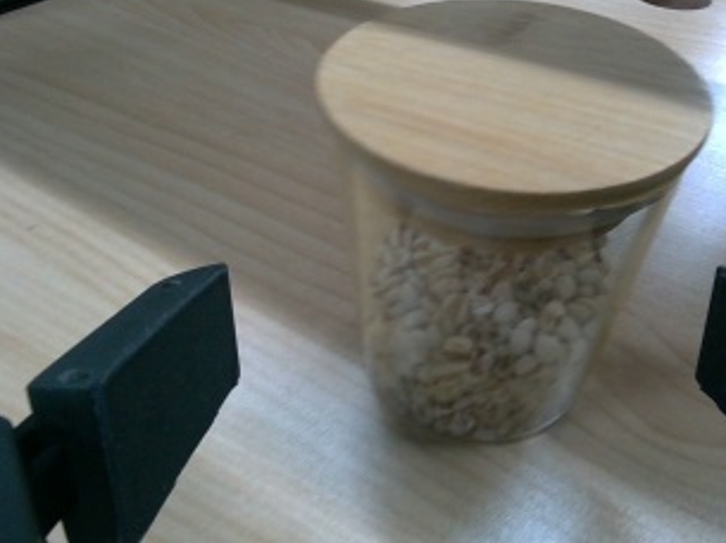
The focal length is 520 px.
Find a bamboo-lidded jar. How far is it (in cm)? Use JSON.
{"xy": [520, 115], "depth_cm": 8.3}
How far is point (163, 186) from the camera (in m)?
0.200
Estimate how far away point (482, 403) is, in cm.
11.7
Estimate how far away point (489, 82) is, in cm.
9.0
